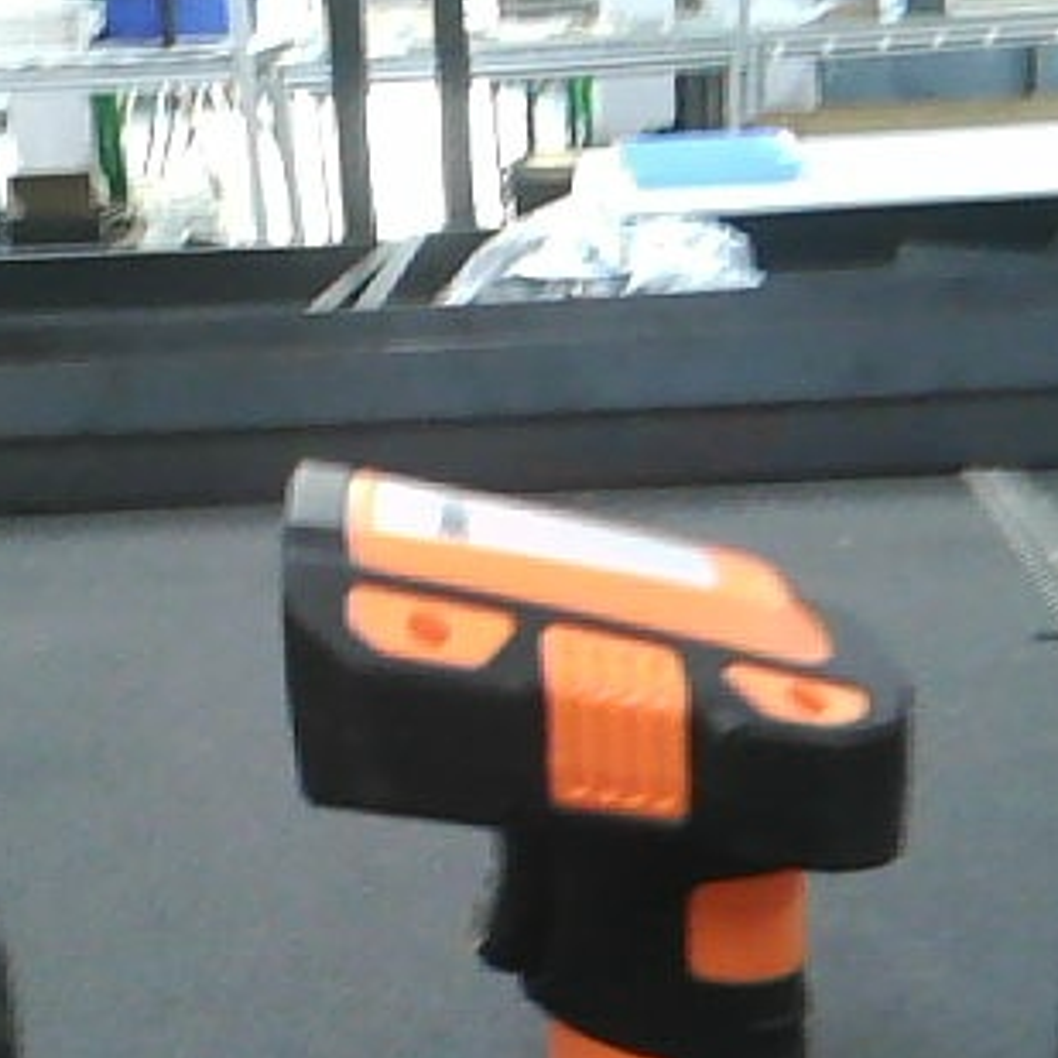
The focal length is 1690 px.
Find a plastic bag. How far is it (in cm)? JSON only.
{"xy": [563, 255], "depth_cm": 159.5}
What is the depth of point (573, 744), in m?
0.243
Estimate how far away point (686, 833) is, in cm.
25.1
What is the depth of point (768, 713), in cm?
24.9
